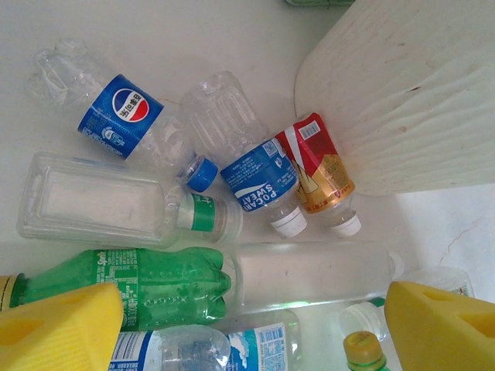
How wide is the Pocari Sweat bottle at (247,166), so I know how far to open the claw? Reply in plain English. Answer: For the Pocari Sweat bottle at (247,166), the width is 5.9 centimetres.
the depth at the green bottle at (147,286)? Reply in plain English. Answer: From the lens, the green bottle at (147,286) is about 20.7 centimetres away.
So how far is the Pocari Sweat bottle at (247,166) from the Pepsi bottle at (120,108)? Reply in plain English. Answer: The segment joining the Pocari Sweat bottle at (247,166) and the Pepsi bottle at (120,108) has a length of 10.9 centimetres.
Distance from camera: which is greater, the Pepsi bottle at (120,108) or the Pocari Sweat bottle at (247,166)? Reply in plain English. Answer: Between the Pepsi bottle at (120,108) and the Pocari Sweat bottle at (247,166), the one lying at greater depth is the Pocari Sweat bottle.
Compute the real length of the Pocari Sweat bottle at (247,166). Reply in plain English. Answer: Tip to tip, the Pocari Sweat bottle at (247,166) measures about 16.0 centimetres.
For this image, determine the depth of the red-labelled bottle at (321,166). Reply in plain English. Answer: Measured from the camera, the red-labelled bottle at (321,166) is 29.4 centimetres away.
